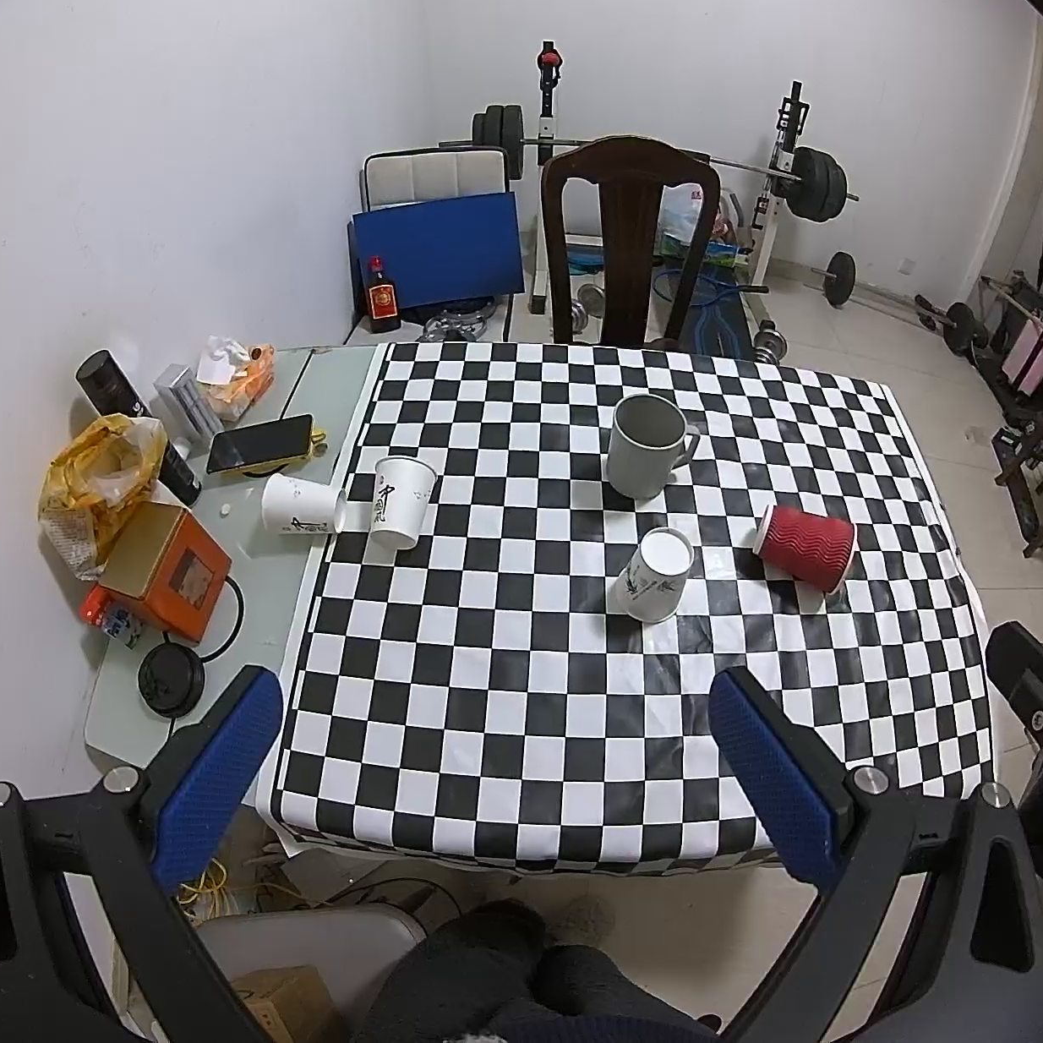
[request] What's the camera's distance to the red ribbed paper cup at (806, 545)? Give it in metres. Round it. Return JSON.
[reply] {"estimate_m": 0.44}
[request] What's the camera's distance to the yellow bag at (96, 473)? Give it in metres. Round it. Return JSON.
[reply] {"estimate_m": 0.40}
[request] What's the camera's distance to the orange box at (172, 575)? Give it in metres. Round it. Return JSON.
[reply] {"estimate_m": 0.43}
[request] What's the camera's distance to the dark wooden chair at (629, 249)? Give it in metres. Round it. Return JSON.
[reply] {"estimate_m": 0.97}
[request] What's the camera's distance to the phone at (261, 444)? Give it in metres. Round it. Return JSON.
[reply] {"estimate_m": 0.60}
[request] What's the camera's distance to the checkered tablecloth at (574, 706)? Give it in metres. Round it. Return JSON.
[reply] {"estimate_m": 0.43}
